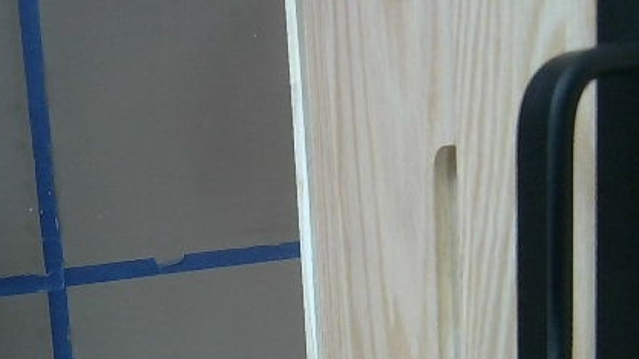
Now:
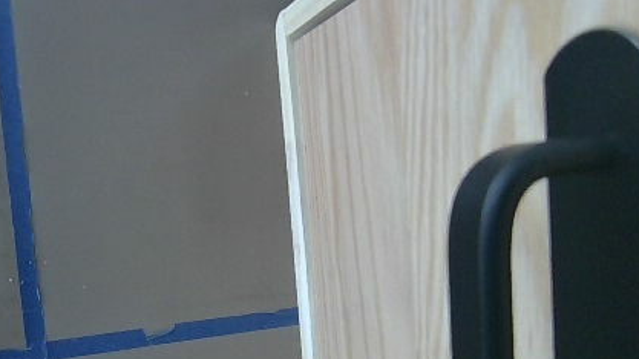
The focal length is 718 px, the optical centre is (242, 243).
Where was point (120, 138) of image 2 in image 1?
[134, 76]
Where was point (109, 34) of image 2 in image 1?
out of view
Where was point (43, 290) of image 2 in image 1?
[61, 219]
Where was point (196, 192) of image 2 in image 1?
[206, 129]
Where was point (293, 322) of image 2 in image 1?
[295, 255]
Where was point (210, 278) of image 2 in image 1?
[218, 211]
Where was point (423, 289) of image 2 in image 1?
[422, 210]
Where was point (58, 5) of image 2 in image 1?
out of view
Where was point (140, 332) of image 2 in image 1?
[151, 261]
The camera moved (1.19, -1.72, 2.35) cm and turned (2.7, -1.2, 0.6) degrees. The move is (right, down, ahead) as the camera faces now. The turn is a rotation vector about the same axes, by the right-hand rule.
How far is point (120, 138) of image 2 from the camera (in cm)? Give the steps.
Match in image 1: (134, 76)
Lens distortion: small
With the camera's turn undone = (134, 76) rotated by (-2.7, 1.2, -0.6) degrees = (149, 113)
Disparity in x = 149 - 120 = 29 px
Pixels from centre = 149 - 242 = -93 px
Depth = (focal length * move right - pixels from centre * move ahead) / disparity = (718 * 1.19 - (-93) * 2.35) / 29 = (854.42 - (-218.55)) / 29 = 1072.97 / 29 = 37.0 cm
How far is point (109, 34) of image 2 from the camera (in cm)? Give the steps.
Match in image 1: out of view, so can't triangulate
Depth by eye ~ 35.9 cm
